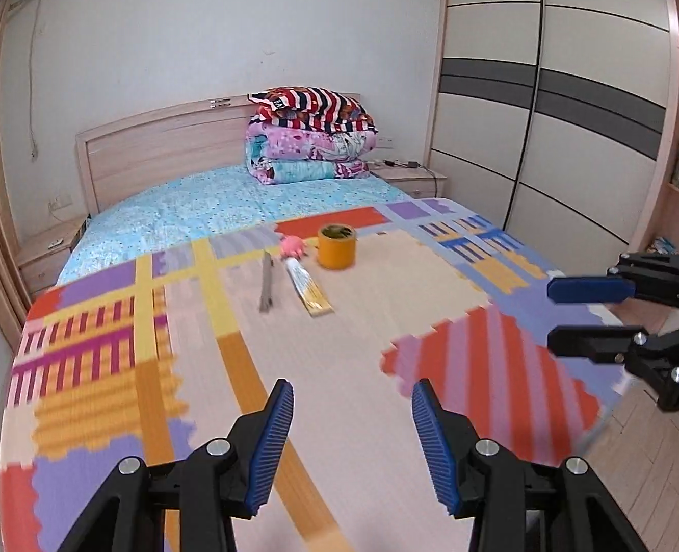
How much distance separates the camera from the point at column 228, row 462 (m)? It's 0.067 m away.
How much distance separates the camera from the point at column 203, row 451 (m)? It's 0.069 m away.
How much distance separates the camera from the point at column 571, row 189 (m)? It's 1.369 m away.
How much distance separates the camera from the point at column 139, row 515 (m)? It's 0.045 m away.
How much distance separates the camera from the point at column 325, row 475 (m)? It's 0.183 m away.
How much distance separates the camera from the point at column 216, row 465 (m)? It's 0.064 m away.
